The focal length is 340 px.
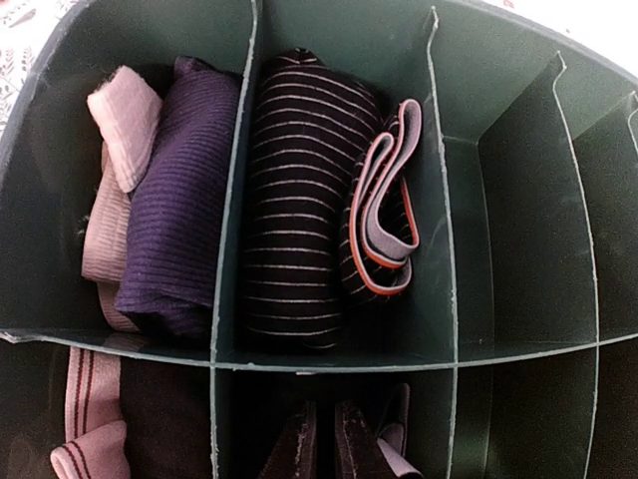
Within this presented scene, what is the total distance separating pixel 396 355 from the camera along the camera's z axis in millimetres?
108

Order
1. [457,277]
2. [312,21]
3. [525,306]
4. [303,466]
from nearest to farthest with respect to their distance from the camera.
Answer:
[303,466], [312,21], [525,306], [457,277]

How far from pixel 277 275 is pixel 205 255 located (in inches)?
0.83

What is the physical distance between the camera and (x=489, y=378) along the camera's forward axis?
0.143 meters

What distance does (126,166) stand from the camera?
0.092 metres

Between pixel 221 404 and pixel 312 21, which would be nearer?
pixel 221 404

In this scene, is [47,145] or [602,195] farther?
[602,195]

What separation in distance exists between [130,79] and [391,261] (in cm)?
10.3

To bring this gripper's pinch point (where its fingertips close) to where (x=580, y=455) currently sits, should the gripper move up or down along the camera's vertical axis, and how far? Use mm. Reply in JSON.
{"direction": "down", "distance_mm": 23}

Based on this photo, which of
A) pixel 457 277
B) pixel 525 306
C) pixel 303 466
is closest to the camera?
pixel 303 466

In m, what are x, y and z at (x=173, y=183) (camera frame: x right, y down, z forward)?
(-0.042, -0.015, 0.090)

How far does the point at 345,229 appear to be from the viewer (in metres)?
0.099

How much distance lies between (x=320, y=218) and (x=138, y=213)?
0.175 feet

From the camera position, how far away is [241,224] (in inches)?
3.93

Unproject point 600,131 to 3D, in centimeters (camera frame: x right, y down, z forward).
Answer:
(14.9, -5.6, 13.2)

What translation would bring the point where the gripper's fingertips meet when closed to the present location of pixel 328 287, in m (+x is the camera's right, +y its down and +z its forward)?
(0.001, -0.037, 0.006)

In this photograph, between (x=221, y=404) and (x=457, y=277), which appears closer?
(x=221, y=404)

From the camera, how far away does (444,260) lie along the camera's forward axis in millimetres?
88

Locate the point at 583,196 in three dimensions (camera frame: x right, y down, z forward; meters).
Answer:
(0.095, -0.015, 0.096)

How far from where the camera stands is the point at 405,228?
0.107 meters

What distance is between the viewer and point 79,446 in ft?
0.228

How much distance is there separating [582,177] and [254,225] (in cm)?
17.7

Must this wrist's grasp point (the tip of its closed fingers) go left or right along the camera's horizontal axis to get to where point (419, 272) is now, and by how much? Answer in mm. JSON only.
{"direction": "right", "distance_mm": 29}

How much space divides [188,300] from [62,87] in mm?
76

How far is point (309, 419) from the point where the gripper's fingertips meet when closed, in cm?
1.7

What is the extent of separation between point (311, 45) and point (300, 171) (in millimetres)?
55

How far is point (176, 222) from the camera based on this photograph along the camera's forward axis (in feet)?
0.285
